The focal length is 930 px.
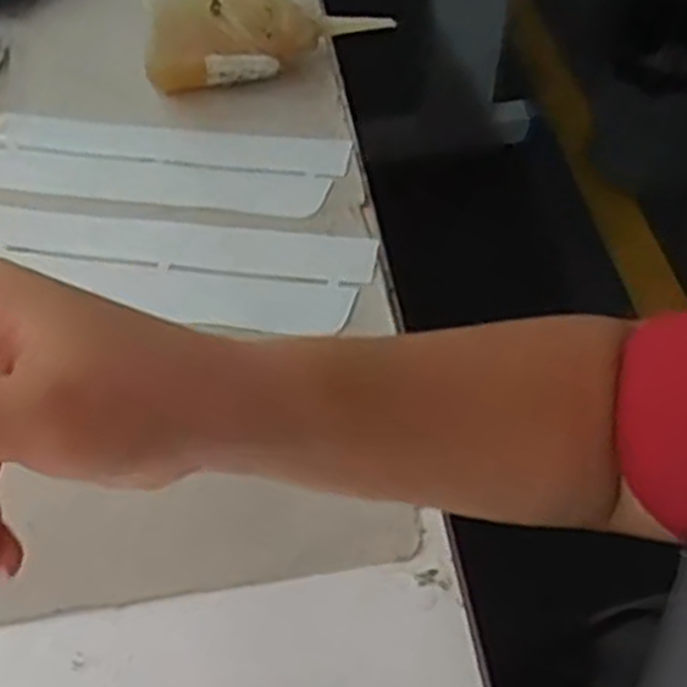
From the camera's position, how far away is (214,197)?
560 millimetres

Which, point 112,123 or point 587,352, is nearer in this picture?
point 587,352

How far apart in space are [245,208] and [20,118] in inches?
6.96

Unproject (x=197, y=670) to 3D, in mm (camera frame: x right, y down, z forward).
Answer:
(-60, 133, 381)

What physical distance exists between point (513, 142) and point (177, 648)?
1.548 metres

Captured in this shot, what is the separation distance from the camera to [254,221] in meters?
0.544

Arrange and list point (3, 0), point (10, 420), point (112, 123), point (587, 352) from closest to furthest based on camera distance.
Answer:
point (10, 420)
point (587, 352)
point (112, 123)
point (3, 0)

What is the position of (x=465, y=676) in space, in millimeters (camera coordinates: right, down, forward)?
(49, 134, 376)

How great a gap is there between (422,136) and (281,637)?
4.709 feet

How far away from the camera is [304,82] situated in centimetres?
62.1

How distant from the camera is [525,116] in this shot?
5.903 ft

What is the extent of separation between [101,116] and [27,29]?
10.9 cm

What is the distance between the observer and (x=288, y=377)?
28.4 cm

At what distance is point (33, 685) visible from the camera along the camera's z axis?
0.382 m

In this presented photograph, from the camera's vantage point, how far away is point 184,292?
20.71 inches

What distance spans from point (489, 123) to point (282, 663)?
1.527 metres

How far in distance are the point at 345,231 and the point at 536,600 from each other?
0.829 ft

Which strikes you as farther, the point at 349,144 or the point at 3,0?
the point at 3,0

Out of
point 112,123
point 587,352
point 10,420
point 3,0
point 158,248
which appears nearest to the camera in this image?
point 10,420

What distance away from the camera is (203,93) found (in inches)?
24.47

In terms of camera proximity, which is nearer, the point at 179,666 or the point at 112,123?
the point at 179,666

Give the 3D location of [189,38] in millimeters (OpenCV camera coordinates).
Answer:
(-98, -195, 592)

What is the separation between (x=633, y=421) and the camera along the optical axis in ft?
1.143
